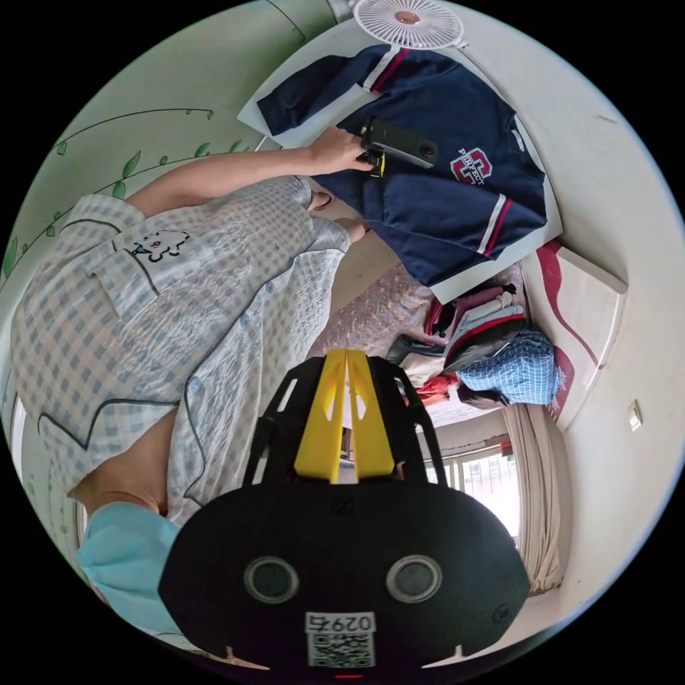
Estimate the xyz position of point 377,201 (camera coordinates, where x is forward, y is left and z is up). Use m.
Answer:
(0.383, -0.077, 0.334)

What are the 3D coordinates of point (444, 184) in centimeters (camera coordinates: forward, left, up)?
(33.0, -22.7, 37.0)

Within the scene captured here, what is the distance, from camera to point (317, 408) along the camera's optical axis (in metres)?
0.080

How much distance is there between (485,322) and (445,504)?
700mm

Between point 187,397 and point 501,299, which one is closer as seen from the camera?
point 187,397

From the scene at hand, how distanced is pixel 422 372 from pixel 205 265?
3.483ft

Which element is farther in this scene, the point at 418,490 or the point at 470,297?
the point at 470,297

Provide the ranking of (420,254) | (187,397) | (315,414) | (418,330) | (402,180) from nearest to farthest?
(315,414), (187,397), (402,180), (420,254), (418,330)

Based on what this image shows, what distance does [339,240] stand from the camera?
0.471 meters

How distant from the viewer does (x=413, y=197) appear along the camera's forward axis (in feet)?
1.203

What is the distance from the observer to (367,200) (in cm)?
38.4

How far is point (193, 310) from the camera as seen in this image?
0.591 ft

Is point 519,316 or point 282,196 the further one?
point 519,316

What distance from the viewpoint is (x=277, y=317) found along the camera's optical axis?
0.321 meters

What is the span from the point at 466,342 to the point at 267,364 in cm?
61.2

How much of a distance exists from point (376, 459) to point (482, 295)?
74.6cm

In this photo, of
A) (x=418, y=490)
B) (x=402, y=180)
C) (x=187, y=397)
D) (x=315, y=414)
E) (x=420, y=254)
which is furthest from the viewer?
(x=420, y=254)

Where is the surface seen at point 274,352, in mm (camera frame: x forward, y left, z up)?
(310, 112, -8)

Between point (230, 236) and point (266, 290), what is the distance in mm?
97

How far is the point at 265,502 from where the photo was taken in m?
0.043

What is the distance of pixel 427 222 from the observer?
41.4cm

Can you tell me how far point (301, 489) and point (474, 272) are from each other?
67.1cm

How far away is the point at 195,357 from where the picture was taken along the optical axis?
0.603 ft
